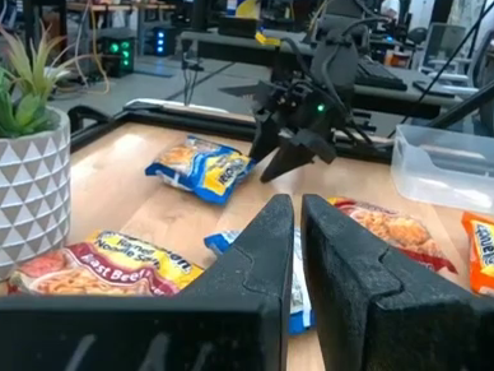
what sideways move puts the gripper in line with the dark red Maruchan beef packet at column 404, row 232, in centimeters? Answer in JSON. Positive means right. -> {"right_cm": 13.8}
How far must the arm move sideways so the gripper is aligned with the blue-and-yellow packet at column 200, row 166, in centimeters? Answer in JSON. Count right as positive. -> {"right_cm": -8.6}
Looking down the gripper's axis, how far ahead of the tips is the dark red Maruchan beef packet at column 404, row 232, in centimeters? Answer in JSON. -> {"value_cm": 27.1}
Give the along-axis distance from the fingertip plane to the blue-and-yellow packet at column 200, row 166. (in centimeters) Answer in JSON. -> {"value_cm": 38.9}
